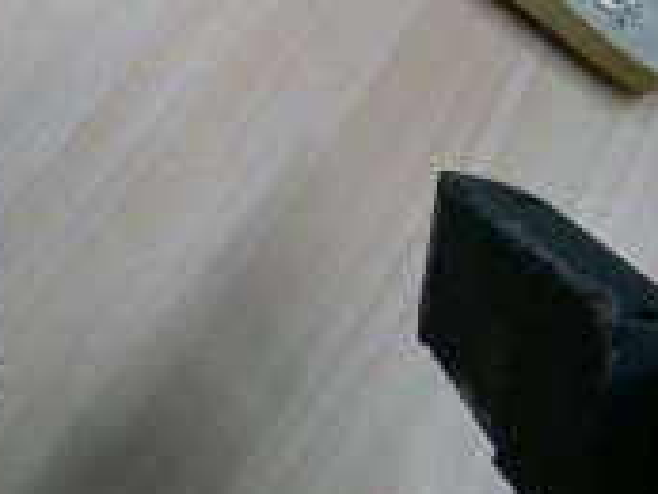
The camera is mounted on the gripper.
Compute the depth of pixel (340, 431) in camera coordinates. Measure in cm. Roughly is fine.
around 14 cm

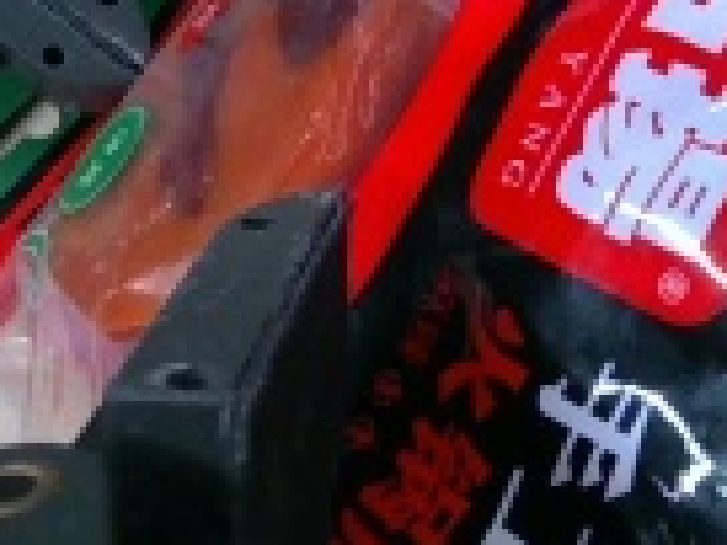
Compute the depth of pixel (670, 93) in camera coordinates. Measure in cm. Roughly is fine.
around 10 cm

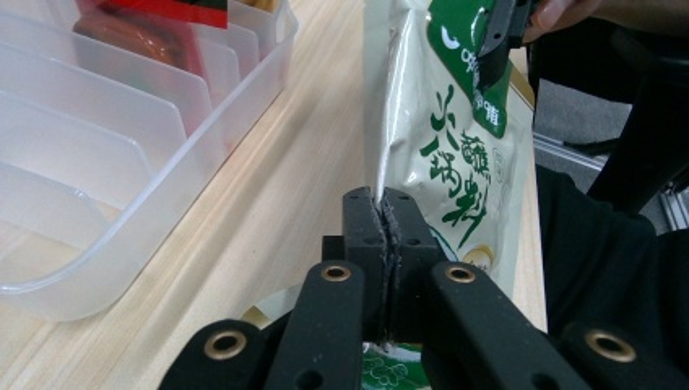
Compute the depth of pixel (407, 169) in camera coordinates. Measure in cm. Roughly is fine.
around 14 cm

